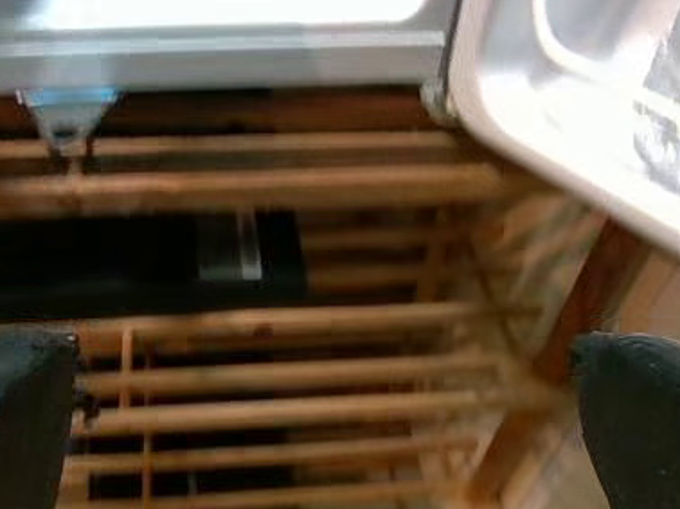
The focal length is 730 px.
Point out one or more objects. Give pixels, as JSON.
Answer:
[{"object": "black box", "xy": [112, 265]}]

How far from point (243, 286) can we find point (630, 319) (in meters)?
0.242

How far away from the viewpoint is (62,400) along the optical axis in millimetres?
89

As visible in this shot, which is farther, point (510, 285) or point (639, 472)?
point (510, 285)

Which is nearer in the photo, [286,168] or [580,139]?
[580,139]

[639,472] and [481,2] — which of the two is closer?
[639,472]

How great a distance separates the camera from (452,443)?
651mm

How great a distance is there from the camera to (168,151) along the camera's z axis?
0.344 m

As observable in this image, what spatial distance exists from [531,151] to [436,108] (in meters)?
0.132

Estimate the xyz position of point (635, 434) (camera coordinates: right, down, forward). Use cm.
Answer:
(3.5, 2.1, 8.9)

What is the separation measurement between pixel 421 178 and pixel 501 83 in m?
0.118

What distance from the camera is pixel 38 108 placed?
0.326 metres

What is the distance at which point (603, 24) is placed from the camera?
0.752 ft

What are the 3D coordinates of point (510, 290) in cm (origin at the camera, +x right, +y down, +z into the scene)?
(12.0, 2.6, 53.6)

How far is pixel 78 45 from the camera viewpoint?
1.072 feet

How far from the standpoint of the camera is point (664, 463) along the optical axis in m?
0.083

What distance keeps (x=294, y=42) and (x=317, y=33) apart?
0.012 m

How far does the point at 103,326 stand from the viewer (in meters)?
0.473
